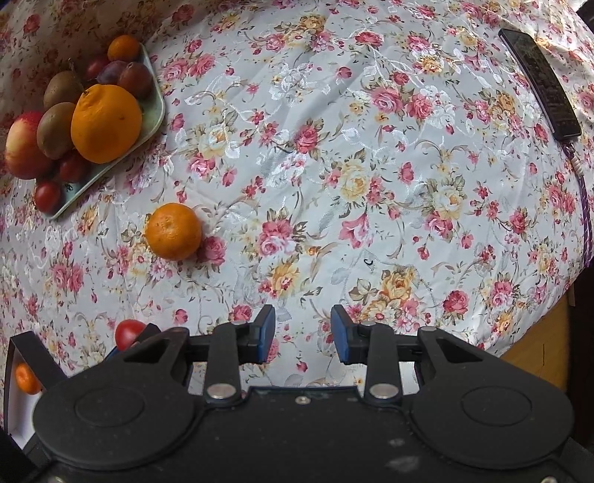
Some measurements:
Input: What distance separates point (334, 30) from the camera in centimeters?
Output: 21.3 cm
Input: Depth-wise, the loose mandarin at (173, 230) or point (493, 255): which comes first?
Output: the loose mandarin at (173, 230)
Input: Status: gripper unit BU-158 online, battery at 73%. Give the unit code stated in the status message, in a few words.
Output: Unit BU-158
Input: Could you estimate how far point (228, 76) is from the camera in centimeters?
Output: 20.9 cm
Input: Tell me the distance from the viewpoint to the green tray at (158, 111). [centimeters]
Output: 20.4 cm
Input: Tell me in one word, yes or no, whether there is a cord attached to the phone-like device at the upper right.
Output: Yes
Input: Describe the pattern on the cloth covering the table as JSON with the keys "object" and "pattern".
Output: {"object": "tablecloth", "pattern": "floral"}
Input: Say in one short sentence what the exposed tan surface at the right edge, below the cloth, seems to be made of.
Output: It seems to be made of wood.
